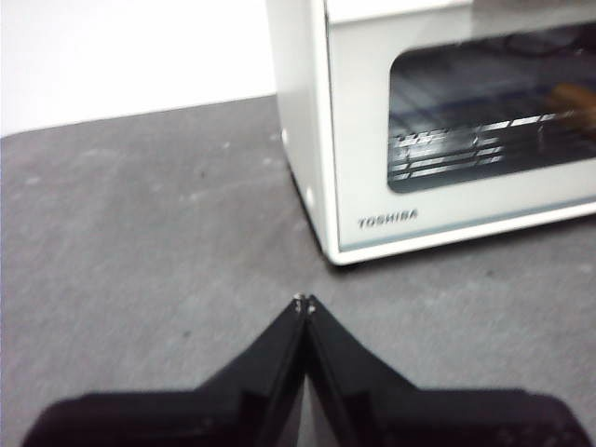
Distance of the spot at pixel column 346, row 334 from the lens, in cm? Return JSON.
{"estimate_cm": 10.2}
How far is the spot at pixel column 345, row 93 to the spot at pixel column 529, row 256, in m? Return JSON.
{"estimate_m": 0.190}
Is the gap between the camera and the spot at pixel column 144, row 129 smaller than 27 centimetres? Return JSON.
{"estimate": false}
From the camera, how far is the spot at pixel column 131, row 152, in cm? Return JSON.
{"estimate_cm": 55.5}
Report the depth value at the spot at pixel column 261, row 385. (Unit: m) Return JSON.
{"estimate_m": 0.080}
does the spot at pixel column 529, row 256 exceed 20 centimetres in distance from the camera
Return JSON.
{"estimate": true}
